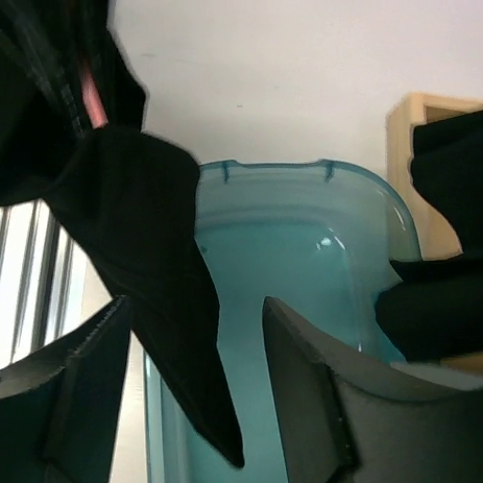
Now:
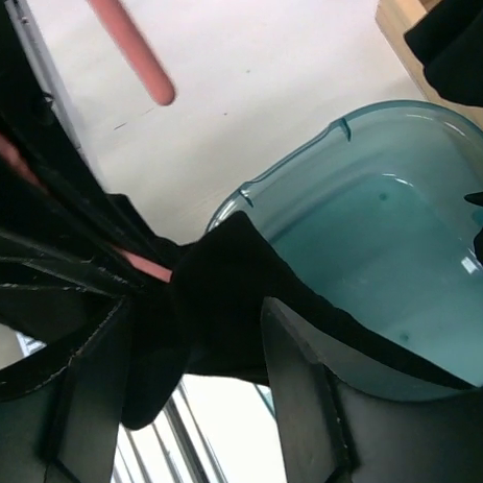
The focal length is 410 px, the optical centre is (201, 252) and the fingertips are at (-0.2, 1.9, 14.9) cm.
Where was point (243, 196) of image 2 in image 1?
[225, 170]
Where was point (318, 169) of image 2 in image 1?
[285, 194]
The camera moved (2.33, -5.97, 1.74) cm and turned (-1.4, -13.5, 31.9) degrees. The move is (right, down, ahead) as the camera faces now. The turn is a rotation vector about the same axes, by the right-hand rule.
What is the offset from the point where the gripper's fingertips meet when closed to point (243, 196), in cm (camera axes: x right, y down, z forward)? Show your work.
In image 1: (225, 170)
Lens distortion: small
With the camera's turn undone = (225, 170) rotated by (1.4, 13.5, -31.9) degrees = (268, 130)
Shift in y = 130 − 196 = -66 px
Pixels from centre = 130 − 252 = -122 px
Depth = (focal length × move down − pixels from centre × move ahead) / shift = (410 × (-5.97) − (-122) × 1.74) / (-66) = (-2447.7 − (-212.28)) / (-66) = -2235.42 / (-66) = 33.9 cm
Right of the camera = (x − centre x) × depth / focal length = (243 − 201) × 33.9 / 410 = 3.5 cm
Down from the camera = (y − centre y) × depth / focal length = (196 − 252) × 33.9 / 410 = -4.6 cm
Offset = (right, down, depth) − fingertips = (3.5, -4.6, 33.9) − (-0.2, 1.9, 14.9) = (3.7, -6.5, 19.0) cm
Is that point where the fingertips would close? no
